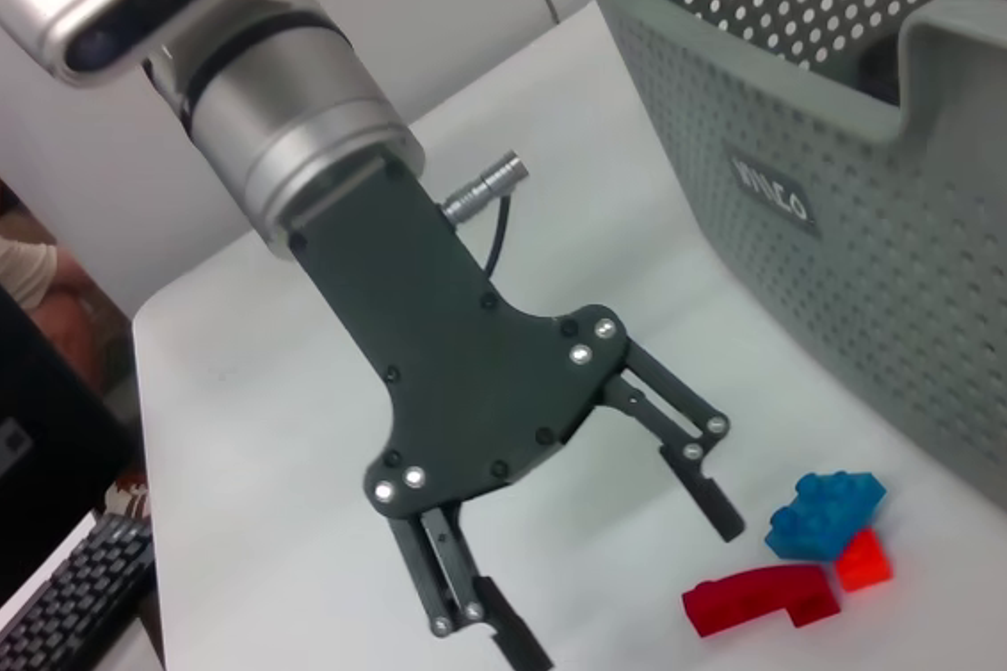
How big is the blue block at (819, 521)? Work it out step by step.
Real span: about 3.5 cm
Edges: (792, 559), (854, 474)
Span in the image = sqrt((854 - 792)^2 + (559 - 474)^2) = 105 px
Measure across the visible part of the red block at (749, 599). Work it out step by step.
Real span: about 4.7 cm
Edges: (685, 607), (832, 591)
Span in the image = sqrt((832 - 685)^2 + (607 - 591)^2) = 148 px
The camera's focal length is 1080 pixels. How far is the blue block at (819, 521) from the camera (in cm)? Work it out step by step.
Depth = focal length * real span / span in the image = 1080 * 3.5 / 105 = 36.0 cm
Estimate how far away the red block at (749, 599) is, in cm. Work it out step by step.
Depth = focal length * real span / span in the image = 1080 * 4.7 / 148 = 34.3 cm
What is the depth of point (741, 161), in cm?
34.7
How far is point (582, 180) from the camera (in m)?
0.602
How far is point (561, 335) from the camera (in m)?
0.285
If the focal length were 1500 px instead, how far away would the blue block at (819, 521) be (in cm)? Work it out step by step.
Depth = focal length * real span / span in the image = 1500 * 3.5 / 105 = 50.0 cm
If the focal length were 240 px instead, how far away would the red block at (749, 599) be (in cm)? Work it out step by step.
Depth = focal length * real span / span in the image = 240 * 4.7 / 148 = 7.6 cm
